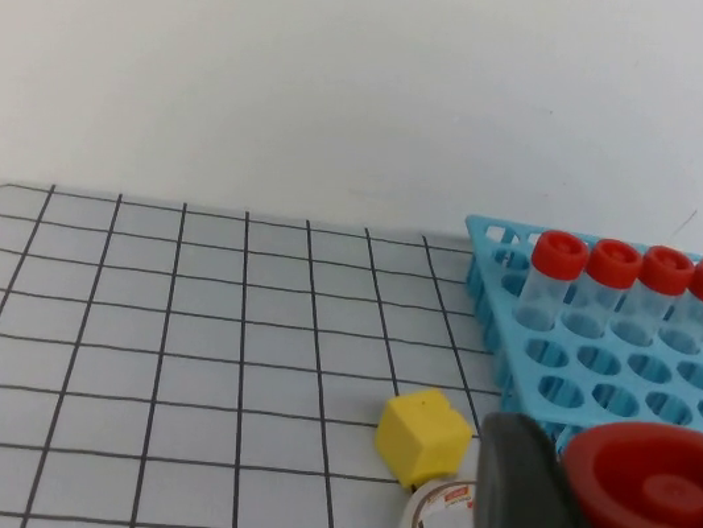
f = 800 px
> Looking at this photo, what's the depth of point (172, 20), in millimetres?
It's roughly 581 mm from the lens.
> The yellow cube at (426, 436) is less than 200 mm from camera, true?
no
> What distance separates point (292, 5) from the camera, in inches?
Approximately 22.9 in.
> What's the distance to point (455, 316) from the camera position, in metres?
Roughly 0.618 m.
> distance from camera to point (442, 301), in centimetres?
It's about 63.1 cm away.
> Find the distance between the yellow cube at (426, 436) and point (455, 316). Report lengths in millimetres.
Just about 189 mm.
